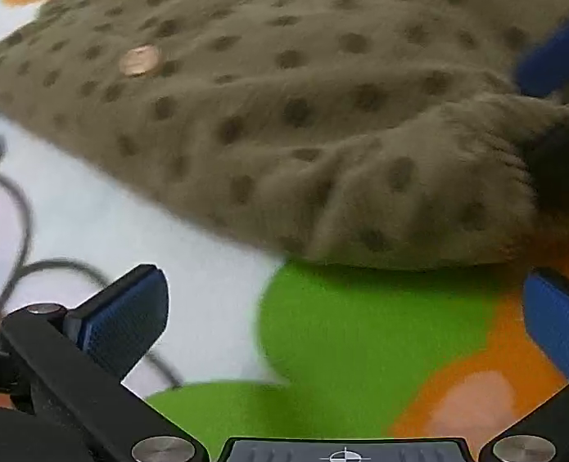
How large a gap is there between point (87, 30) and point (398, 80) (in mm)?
173

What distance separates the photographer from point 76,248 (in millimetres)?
259

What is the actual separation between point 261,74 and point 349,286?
85mm

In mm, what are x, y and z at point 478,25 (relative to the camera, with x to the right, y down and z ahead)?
(79, -83, 233)

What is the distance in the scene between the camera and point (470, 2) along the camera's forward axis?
0.235 meters

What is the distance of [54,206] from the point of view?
11.14 inches

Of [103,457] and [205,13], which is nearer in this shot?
[103,457]

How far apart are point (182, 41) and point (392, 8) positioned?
0.091 metres

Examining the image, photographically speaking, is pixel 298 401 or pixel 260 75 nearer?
pixel 298 401

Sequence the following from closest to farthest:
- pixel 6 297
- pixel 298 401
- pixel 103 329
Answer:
pixel 103 329 → pixel 298 401 → pixel 6 297

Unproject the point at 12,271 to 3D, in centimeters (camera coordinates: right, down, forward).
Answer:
(-12.3, 2.2, 26.1)

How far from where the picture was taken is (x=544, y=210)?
0.559 ft

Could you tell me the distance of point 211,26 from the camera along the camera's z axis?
252 mm

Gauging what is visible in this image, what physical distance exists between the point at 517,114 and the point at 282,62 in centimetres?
9.6

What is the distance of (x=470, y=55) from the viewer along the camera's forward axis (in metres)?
0.225

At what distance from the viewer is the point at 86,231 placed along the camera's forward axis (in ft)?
0.870

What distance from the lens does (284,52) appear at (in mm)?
228

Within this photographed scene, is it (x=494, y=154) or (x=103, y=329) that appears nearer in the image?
(x=103, y=329)

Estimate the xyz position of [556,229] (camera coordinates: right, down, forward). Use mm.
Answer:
(82, 1, 175)

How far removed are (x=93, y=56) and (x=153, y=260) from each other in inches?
4.18

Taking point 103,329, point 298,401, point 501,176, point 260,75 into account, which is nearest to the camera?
point 103,329

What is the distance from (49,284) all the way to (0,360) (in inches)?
6.63

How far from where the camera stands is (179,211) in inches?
9.78
